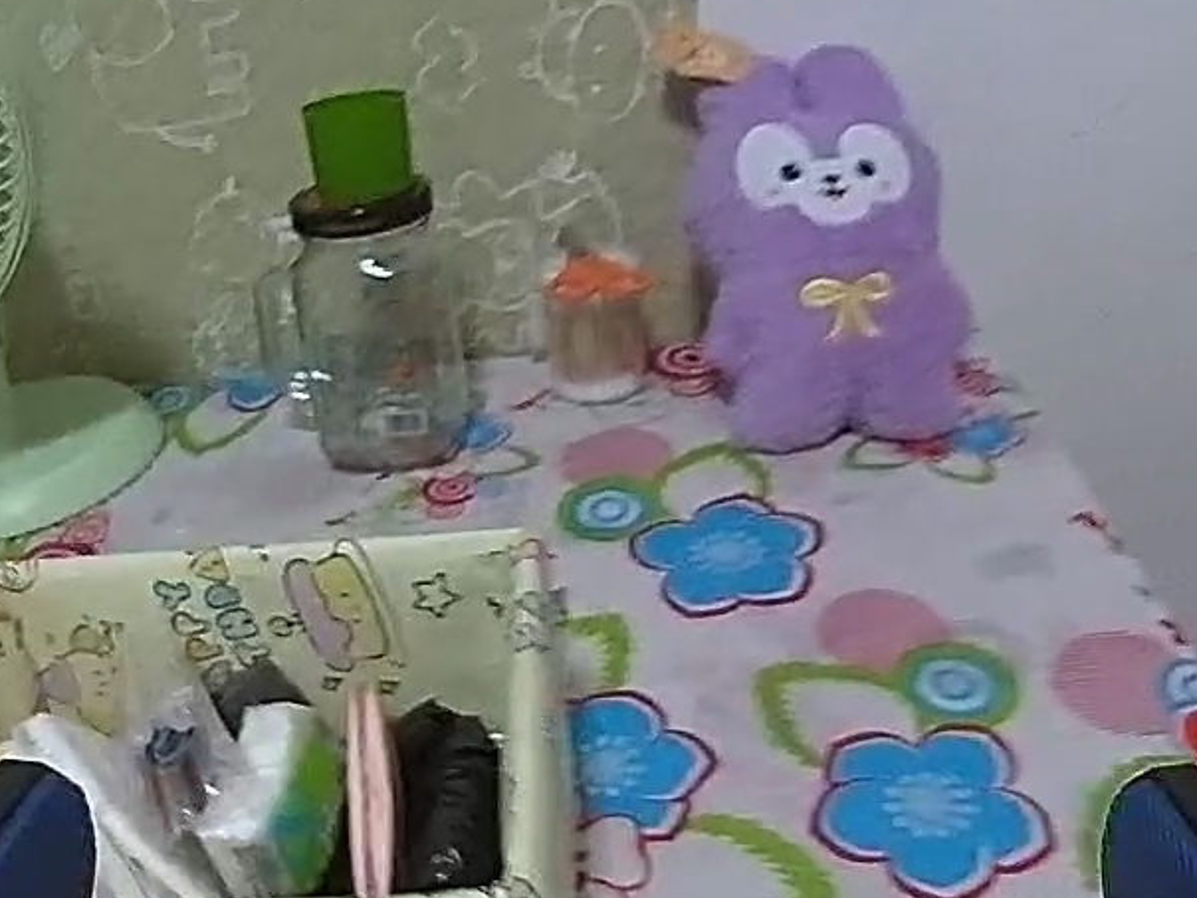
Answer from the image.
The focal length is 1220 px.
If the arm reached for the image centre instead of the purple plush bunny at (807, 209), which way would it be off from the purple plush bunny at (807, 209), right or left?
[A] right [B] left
B

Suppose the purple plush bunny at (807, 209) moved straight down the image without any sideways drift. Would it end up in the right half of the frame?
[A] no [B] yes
B

